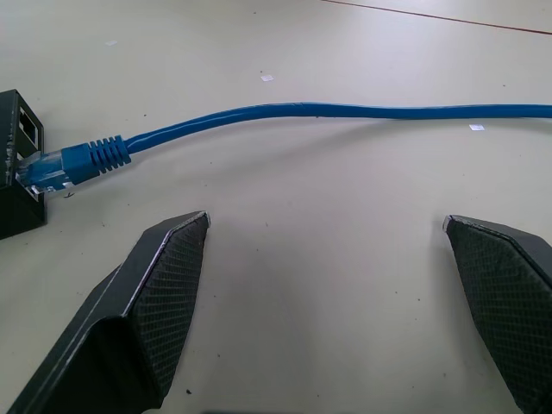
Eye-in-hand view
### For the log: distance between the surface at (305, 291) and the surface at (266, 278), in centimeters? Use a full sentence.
A straight line from the surface at (305, 291) to the surface at (266, 278) would be 1.1 cm long.

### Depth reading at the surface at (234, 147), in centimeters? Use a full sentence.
The camera sees the surface at (234, 147) at a depth of 12.6 cm.

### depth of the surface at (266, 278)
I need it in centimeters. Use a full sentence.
Looking through the camera, the surface at (266, 278) is about 9.7 cm away.

